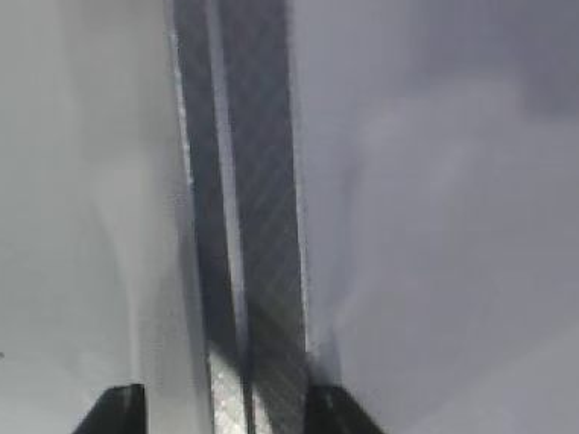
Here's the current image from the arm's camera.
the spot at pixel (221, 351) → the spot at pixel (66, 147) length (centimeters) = 4
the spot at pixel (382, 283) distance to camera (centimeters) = 13
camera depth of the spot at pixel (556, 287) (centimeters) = 14
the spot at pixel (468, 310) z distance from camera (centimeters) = 13
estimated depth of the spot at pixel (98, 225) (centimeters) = 12
